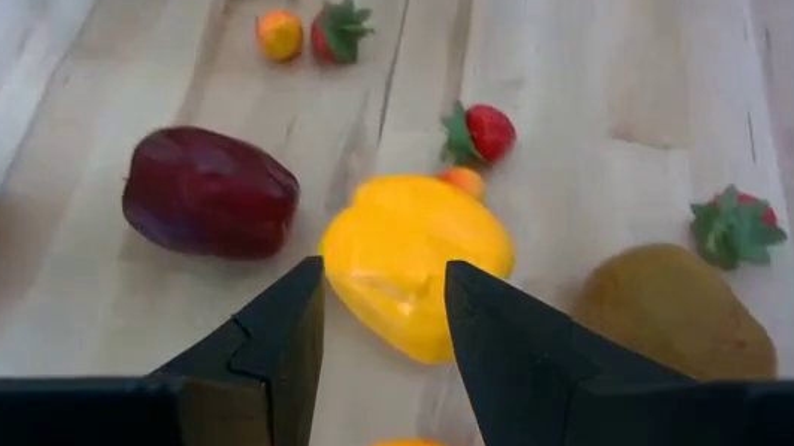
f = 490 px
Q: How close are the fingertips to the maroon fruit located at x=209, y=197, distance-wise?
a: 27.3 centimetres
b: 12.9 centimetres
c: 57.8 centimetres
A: b
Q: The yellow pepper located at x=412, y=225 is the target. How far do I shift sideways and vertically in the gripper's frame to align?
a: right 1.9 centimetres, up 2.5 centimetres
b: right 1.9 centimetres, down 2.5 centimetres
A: b
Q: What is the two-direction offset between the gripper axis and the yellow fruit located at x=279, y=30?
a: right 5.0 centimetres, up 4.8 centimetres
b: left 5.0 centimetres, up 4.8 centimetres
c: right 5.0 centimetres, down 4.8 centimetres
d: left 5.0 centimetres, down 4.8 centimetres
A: b
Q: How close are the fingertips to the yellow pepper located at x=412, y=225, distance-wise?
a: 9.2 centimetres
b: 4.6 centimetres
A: a
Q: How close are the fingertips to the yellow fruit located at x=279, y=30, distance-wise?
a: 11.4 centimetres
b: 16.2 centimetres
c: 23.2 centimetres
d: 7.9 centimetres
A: c
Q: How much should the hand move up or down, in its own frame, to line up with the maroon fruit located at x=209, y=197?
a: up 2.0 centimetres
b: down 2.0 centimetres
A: b
